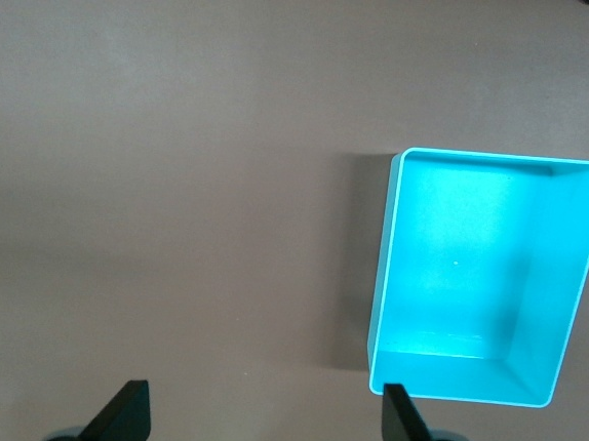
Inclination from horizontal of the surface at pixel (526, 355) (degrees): 88
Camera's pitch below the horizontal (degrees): 79
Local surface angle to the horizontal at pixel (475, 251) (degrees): 1
